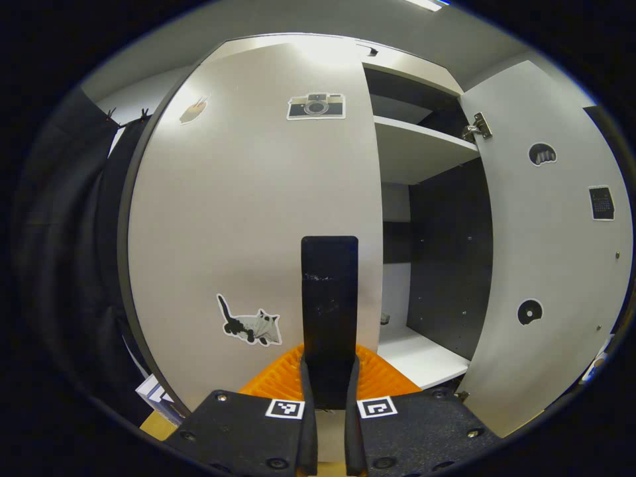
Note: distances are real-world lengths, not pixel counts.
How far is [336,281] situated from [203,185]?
5.34 inches

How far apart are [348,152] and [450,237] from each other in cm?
32.6

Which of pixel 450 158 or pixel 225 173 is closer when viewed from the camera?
pixel 225 173

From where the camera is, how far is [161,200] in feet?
0.48

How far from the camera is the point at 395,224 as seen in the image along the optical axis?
48.1 centimetres

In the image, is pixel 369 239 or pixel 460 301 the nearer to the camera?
pixel 369 239

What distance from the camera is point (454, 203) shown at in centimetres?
35.4

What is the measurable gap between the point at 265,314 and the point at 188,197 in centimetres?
12.6

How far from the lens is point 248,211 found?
0.16 m

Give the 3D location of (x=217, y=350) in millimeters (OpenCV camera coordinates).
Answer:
(-89, 110, 146)

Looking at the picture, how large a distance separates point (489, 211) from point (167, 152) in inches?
17.38

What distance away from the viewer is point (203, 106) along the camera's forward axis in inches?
6.07

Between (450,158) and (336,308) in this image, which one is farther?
(450,158)

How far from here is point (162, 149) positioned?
14.7 centimetres

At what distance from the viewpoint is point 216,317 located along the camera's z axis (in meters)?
0.15

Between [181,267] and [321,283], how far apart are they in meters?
0.12

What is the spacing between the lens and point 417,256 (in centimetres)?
47.8

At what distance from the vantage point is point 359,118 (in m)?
0.17

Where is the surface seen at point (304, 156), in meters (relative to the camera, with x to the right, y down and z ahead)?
(-0.012, -0.078, 0.163)

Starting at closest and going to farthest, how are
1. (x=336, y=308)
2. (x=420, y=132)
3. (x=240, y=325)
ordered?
(x=336, y=308)
(x=240, y=325)
(x=420, y=132)

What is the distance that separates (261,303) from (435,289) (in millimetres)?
402

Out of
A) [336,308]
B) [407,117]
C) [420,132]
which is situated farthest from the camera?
[407,117]

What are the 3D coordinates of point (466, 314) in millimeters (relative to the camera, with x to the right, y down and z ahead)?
(275, 161, 301)
